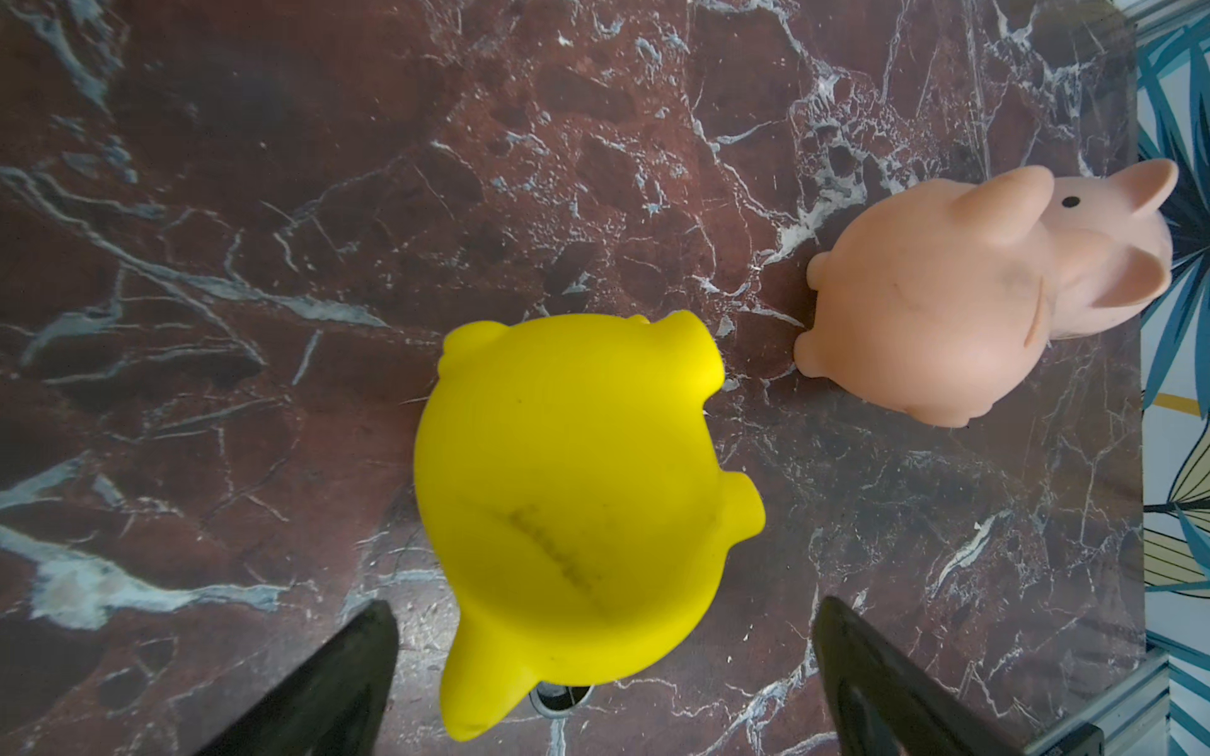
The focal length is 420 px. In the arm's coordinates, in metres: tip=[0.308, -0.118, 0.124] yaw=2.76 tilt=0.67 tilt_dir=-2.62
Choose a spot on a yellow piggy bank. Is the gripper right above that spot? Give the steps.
Yellow piggy bank: at (571, 484)
Spot straight below the gripper: (576, 587)
Error right in the picture ≈ 0.000 m
Error up in the picture ≈ 0.025 m
Picture right, in the arm's axes = (cos(yaw), sin(yaw)) = (cos(2.76), sin(2.76)) = (-0.928, 0.372)
Picture up, in the arm's axes = (-sin(yaw), cos(yaw)) = (-0.372, -0.928)
Move = error right × picture right + error up × picture up = 0.000 × (-0.928, 0.372) + 0.025 × (-0.372, -0.928) = (-0.009, -0.023) m
New position = tip + move = (0.308, -0.118) + (-0.009, -0.023) = (0.299, -0.141) m
Length of the move = √((-0.009)² + (-0.023)²) = 0.025 m
Lined up (within 0.02 m)? 0.025 ≥ 0.02, so no
